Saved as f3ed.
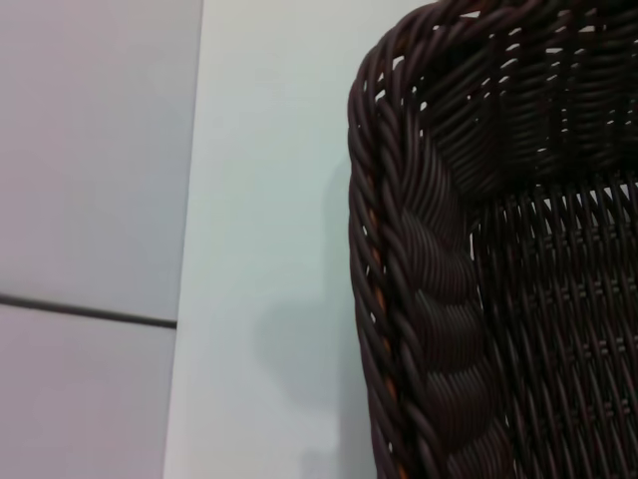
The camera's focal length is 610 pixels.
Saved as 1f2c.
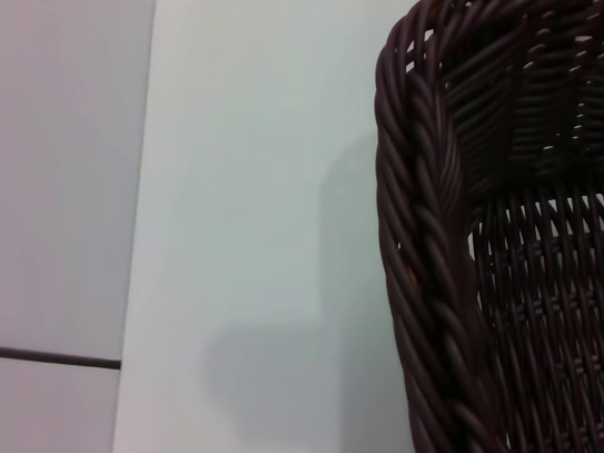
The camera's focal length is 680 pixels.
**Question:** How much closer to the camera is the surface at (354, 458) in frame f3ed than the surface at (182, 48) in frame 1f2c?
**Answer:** 2 inches.

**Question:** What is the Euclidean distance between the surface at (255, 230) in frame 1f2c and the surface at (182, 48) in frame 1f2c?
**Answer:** Around 4 inches.

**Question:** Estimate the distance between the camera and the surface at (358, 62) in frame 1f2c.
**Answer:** Around 15 inches.

